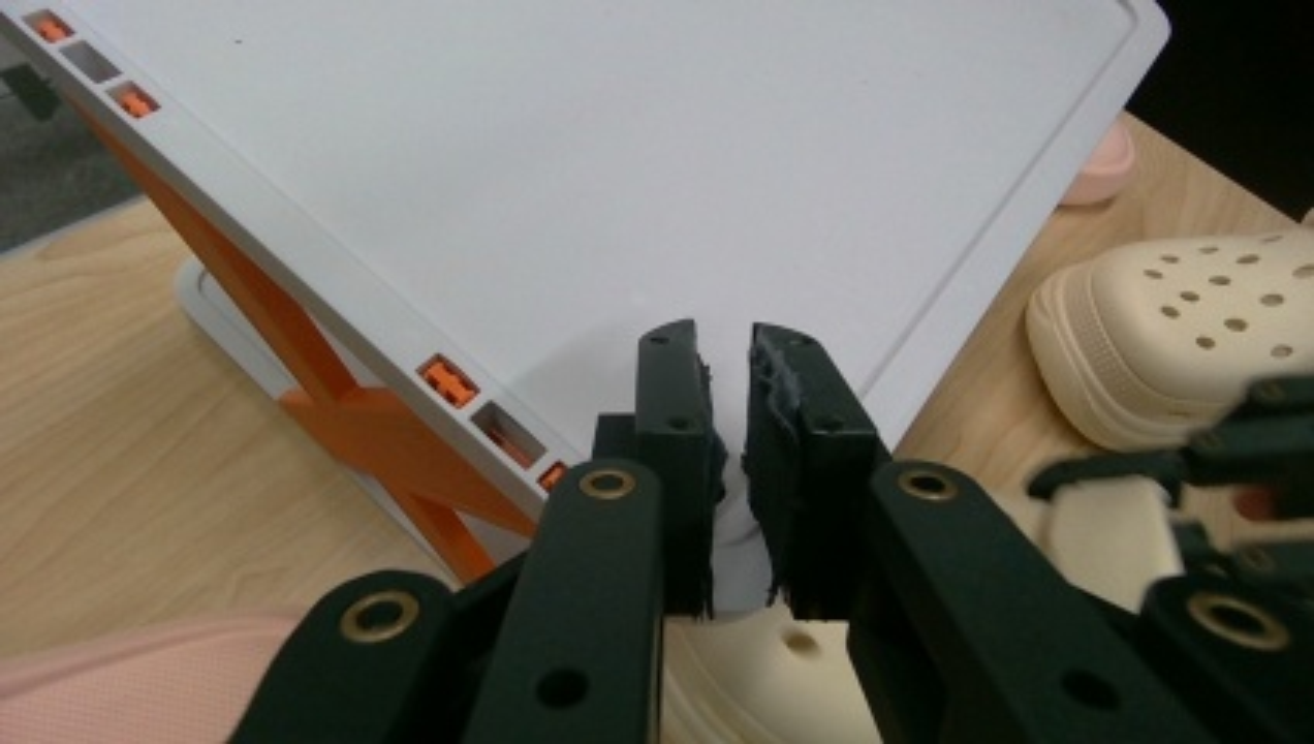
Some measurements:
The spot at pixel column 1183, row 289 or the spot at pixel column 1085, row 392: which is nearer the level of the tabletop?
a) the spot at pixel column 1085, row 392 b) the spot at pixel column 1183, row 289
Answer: a
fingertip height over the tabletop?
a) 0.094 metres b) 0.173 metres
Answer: b
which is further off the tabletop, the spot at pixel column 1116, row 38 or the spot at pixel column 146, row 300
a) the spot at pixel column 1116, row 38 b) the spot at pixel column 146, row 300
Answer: a
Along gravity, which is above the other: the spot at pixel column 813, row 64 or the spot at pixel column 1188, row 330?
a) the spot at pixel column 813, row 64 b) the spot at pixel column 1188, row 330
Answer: a
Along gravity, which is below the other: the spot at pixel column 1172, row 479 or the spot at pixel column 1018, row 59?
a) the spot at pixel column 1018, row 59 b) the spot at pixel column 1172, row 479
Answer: b
